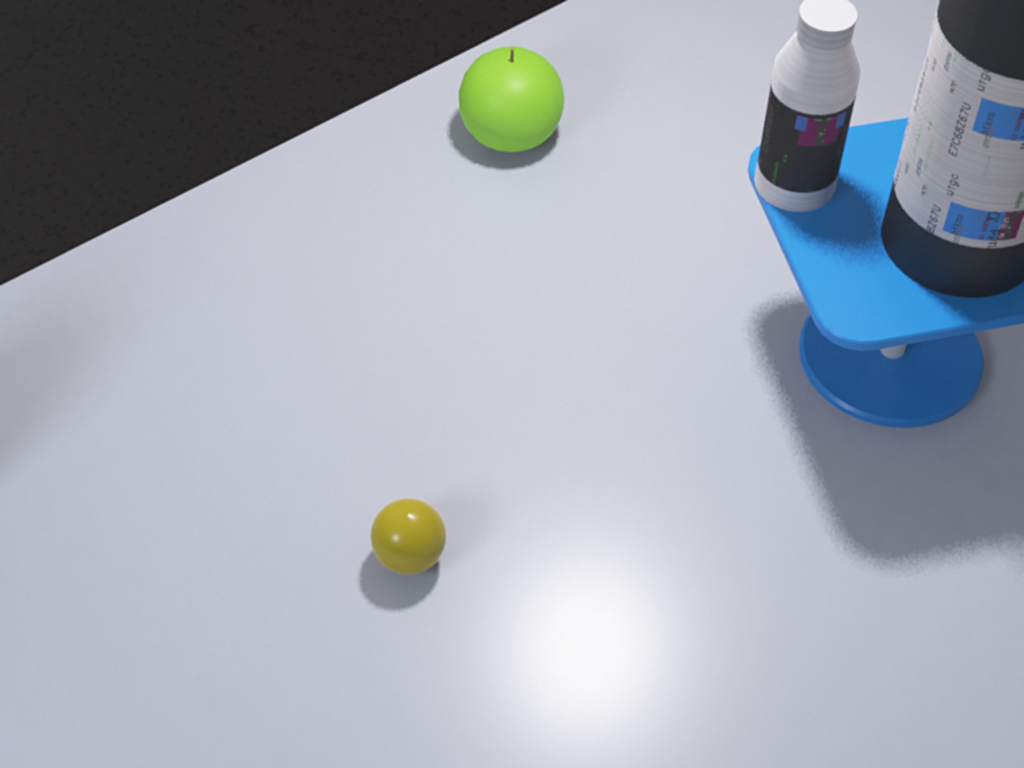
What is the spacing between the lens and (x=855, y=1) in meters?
1.304

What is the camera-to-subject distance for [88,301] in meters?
1.104

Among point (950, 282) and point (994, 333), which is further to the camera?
point (994, 333)

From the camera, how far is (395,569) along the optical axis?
3.144 ft

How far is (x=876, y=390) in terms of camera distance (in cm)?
105.6

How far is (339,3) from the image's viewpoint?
2697 millimetres

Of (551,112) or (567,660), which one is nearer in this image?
(567,660)

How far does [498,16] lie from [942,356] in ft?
5.664

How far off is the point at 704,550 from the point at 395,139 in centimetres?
39.1

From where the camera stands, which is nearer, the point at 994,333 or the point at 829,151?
the point at 829,151

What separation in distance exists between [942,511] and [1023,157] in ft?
0.783

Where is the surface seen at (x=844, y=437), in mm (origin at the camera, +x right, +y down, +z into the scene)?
(202, 32, 1043)

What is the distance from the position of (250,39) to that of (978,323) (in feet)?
6.210

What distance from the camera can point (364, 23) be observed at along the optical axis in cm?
266.8

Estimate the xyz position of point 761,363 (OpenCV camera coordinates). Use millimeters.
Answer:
(156, -13, 1079)

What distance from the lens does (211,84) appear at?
257.5 cm

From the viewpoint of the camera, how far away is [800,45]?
91.3cm
